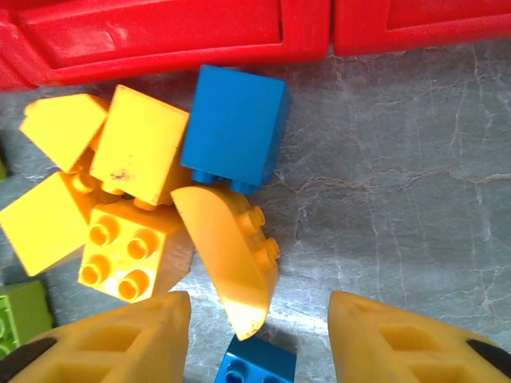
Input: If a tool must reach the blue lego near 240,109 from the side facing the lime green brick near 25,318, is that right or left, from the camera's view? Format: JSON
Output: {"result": "left"}
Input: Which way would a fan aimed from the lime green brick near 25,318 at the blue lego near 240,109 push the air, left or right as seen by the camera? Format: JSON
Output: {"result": "right"}
